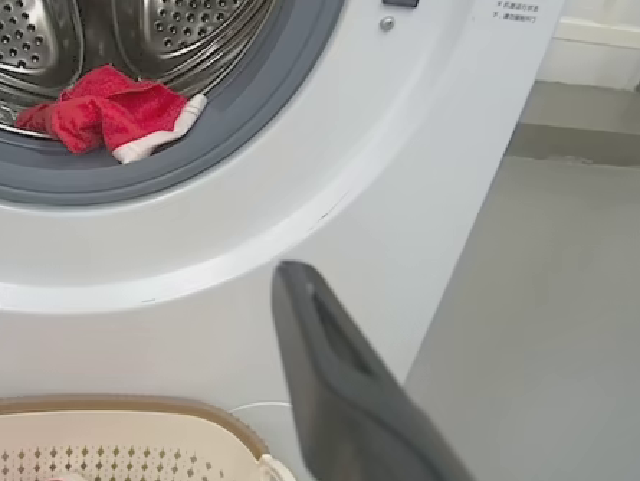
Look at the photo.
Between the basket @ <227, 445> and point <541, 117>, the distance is 109 centimetres.
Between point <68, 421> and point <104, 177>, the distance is 20 centimetres.
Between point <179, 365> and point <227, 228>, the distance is 12 centimetres.
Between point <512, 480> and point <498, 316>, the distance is 26 centimetres.
